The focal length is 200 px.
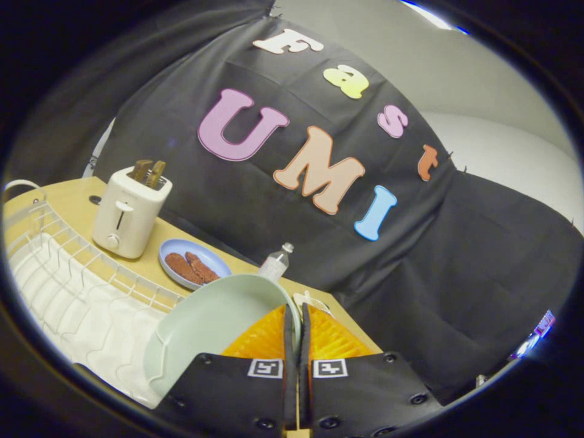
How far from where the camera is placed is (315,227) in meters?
0.881

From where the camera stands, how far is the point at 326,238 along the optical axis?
906mm

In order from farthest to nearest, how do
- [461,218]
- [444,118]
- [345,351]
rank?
[444,118]
[461,218]
[345,351]

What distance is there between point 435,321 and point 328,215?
91.7 cm

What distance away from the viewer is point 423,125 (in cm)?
101.9

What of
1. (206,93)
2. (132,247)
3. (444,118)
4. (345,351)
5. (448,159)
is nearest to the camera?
(345,351)

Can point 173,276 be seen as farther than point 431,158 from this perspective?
No

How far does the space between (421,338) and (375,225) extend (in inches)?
31.59

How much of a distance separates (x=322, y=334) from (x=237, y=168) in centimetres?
74.9

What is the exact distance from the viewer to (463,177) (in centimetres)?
113.5

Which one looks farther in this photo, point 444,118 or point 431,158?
point 444,118

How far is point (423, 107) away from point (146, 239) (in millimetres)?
3585

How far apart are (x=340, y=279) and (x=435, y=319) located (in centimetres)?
64.1

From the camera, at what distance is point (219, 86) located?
624 millimetres

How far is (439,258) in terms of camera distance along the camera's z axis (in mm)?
954

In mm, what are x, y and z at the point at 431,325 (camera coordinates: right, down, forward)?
(763, 665, 734)

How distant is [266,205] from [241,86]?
62.4cm

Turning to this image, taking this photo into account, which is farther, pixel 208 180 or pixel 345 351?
pixel 208 180

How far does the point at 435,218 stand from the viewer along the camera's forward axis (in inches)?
44.94

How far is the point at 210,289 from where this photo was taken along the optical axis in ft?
0.677

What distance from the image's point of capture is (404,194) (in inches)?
40.59

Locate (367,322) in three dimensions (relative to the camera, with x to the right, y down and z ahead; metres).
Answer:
(0.453, 0.715, 0.986)

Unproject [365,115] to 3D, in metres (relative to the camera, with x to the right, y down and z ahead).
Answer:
(0.375, -0.630, 0.862)
